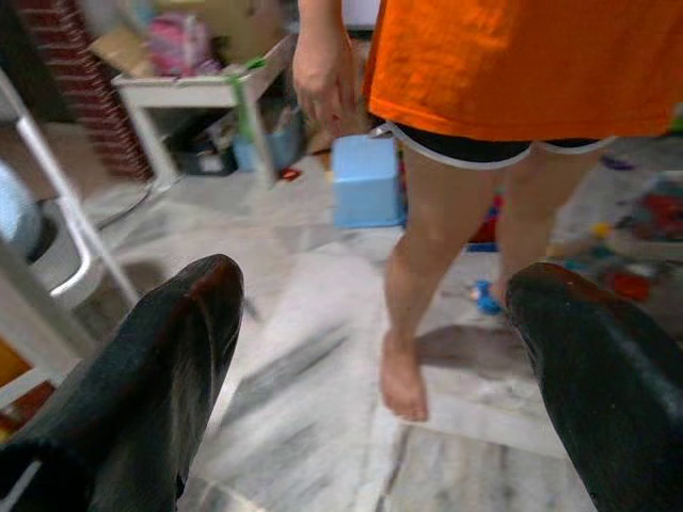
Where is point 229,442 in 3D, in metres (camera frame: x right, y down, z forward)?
(-0.223, 0.392, 0.879)

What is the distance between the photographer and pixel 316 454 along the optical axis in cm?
84.3

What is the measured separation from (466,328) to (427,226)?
0.478 m

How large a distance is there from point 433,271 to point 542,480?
1.421ft

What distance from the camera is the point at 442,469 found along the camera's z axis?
797mm

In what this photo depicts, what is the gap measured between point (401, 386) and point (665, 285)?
26.73 inches

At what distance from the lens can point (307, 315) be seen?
1.093 meters

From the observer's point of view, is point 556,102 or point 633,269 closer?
point 556,102

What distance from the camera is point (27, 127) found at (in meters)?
0.823

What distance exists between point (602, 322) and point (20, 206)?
90.1cm

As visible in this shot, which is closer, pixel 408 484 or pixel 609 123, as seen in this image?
pixel 609 123

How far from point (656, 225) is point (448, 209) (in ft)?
2.155

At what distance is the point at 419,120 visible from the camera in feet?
1.532

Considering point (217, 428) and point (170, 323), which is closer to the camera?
point (170, 323)

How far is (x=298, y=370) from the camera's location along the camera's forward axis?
980 millimetres

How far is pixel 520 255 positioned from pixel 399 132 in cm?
47.2

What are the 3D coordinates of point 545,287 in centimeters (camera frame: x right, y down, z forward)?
(4.2, 0.8, 8.7)

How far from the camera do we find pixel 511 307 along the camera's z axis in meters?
0.102

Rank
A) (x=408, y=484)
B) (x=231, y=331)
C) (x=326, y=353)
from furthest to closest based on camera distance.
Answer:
(x=326, y=353) > (x=408, y=484) > (x=231, y=331)

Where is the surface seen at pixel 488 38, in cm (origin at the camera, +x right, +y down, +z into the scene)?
(13.6, -19.3, 39.4)

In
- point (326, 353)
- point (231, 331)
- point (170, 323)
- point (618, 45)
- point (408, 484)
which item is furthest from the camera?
point (326, 353)

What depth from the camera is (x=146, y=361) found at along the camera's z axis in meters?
0.061

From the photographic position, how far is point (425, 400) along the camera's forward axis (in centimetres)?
88.6
